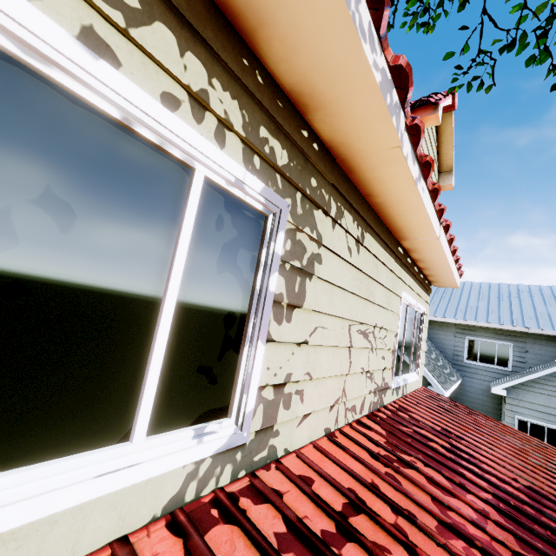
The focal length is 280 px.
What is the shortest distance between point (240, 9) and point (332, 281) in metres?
1.70

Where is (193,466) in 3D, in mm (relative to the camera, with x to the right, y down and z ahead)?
(-385, 859, 1264)

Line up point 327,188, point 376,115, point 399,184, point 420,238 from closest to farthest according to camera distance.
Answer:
point 376,115
point 327,188
point 399,184
point 420,238

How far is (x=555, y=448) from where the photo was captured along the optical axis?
450cm

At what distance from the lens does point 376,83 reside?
4.86 ft

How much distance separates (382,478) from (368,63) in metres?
2.55

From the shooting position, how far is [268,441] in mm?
1696

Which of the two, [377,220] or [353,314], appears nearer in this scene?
[353,314]

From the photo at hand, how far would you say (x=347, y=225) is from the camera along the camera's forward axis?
8.00ft

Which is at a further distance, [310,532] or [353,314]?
[353,314]

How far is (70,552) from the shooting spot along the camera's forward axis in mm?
889

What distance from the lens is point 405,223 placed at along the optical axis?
10.5 feet

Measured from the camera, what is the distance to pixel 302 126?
71.4 inches

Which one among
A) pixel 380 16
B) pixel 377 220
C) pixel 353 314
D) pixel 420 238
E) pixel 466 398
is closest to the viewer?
pixel 380 16

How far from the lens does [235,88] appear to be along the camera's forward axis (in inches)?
53.1

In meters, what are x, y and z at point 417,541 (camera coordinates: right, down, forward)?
(0.75, 1.42, 1.50)

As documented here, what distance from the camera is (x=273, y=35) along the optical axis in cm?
132

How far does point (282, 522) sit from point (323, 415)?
1.02 meters

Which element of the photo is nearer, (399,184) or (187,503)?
(187,503)

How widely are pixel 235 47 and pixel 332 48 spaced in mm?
462

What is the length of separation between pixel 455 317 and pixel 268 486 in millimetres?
17040

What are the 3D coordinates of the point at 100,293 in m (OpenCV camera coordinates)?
(-0.62, 0.05, 0.97)

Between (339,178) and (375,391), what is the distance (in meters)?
2.54
